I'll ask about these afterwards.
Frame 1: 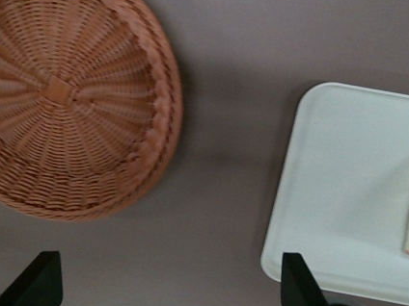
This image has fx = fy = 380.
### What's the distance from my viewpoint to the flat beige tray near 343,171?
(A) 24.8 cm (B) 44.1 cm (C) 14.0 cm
(B) 44.1 cm

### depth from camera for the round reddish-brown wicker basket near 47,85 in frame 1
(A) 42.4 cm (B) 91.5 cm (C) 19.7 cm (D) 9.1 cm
(A) 42.4 cm

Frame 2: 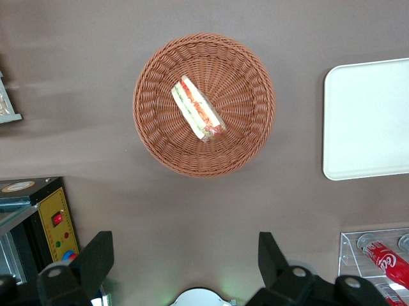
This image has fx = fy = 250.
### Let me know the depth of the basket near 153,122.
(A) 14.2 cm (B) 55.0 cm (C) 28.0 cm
(B) 55.0 cm

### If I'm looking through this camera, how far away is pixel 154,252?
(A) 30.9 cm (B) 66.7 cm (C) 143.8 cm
(B) 66.7 cm

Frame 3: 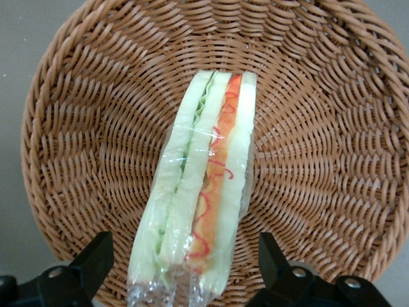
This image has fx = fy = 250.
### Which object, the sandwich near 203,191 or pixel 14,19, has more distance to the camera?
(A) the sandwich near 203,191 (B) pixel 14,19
(B) pixel 14,19

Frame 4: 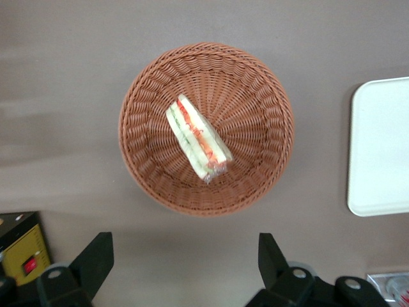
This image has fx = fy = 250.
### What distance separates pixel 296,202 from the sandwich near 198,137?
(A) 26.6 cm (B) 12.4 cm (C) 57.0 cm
(A) 26.6 cm

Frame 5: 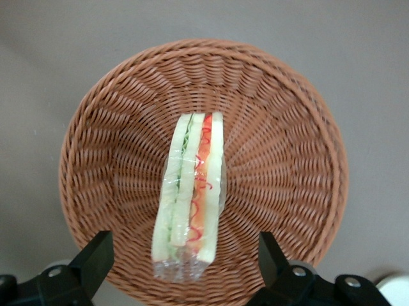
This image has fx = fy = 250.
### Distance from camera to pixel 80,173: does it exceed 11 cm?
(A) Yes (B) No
(A) Yes

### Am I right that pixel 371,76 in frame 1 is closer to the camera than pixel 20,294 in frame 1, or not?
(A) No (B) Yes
(A) No

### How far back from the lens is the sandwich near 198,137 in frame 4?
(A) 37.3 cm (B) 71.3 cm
(A) 37.3 cm

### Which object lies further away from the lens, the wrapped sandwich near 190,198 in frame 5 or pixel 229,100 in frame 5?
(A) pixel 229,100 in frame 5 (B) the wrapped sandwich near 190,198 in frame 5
(A) pixel 229,100 in frame 5

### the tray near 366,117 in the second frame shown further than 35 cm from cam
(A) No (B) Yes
(B) Yes

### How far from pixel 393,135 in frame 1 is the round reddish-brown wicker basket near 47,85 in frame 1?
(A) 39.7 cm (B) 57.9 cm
(A) 39.7 cm

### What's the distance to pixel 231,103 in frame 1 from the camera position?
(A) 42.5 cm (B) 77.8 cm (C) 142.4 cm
(A) 42.5 cm

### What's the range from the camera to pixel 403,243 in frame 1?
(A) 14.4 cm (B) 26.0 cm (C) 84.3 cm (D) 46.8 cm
(D) 46.8 cm

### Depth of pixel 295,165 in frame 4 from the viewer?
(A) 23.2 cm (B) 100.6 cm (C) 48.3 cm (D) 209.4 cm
(C) 48.3 cm

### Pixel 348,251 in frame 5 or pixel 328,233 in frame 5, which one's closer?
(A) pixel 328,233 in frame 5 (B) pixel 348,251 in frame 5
(A) pixel 328,233 in frame 5

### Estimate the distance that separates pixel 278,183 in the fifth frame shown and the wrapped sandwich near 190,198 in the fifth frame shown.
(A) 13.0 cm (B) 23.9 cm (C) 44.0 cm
(A) 13.0 cm

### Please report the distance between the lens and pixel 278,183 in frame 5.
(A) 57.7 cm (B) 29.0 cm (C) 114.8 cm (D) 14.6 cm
(B) 29.0 cm

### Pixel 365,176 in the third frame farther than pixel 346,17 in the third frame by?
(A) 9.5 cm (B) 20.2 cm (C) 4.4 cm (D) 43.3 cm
(C) 4.4 cm

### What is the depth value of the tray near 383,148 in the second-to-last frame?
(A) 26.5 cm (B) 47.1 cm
(B) 47.1 cm

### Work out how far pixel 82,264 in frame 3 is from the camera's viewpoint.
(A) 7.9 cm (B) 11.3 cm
(B) 11.3 cm

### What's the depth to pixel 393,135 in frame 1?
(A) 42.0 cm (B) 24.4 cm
(A) 42.0 cm

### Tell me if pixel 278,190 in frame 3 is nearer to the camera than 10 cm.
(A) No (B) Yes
(A) No

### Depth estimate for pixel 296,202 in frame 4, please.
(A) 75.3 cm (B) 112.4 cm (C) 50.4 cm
(C) 50.4 cm

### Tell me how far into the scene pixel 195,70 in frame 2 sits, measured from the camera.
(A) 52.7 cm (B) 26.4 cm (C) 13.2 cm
(A) 52.7 cm

